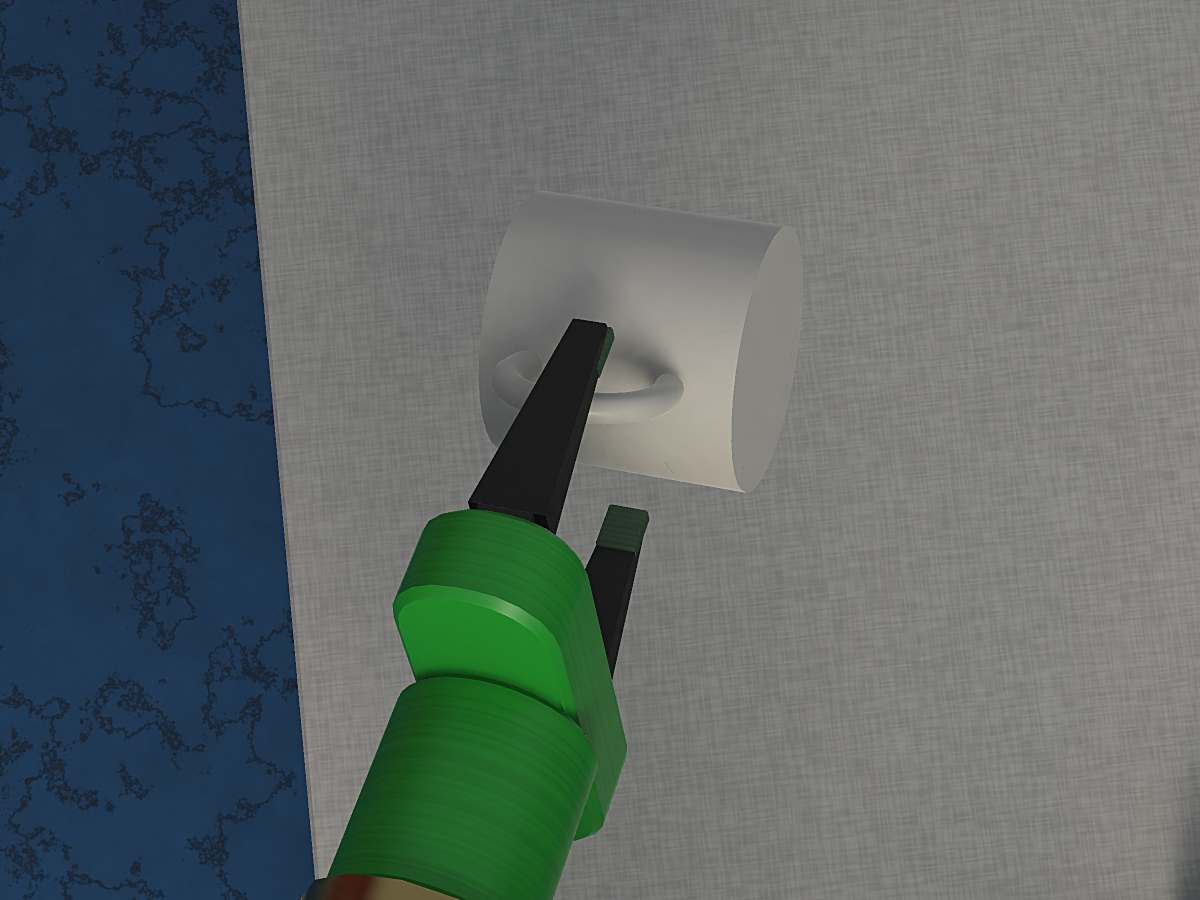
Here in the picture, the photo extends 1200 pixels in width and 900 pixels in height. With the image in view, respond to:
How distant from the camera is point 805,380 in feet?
3.958

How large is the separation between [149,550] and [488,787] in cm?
126.8

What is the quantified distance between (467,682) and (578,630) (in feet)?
0.119

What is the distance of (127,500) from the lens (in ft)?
6.500

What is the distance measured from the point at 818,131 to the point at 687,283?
412mm

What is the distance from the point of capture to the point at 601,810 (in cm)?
82.2

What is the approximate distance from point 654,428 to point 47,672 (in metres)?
1.212

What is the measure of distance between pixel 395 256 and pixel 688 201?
13.9cm

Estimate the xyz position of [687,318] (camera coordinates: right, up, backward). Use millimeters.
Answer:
(28, 42, -829)

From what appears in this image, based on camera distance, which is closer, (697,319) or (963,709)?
(697,319)

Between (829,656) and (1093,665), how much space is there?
12.0cm

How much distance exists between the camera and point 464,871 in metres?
0.732

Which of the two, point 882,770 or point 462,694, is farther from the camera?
point 882,770

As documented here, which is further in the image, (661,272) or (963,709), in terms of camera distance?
(963,709)

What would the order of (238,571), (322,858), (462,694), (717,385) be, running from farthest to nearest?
1. (238,571)
2. (322,858)
3. (717,385)
4. (462,694)

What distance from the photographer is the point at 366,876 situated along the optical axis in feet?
2.386

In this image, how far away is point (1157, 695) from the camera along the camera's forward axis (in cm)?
118.3

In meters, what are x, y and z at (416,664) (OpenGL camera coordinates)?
(-0.054, -0.064, -0.775)

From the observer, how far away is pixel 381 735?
1.178 metres

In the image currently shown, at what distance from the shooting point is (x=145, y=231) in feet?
6.614

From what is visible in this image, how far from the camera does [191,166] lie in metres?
2.025

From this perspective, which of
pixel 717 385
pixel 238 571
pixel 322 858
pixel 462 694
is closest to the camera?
pixel 462 694

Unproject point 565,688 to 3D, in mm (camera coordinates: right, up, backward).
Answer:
(-10, -70, -763)
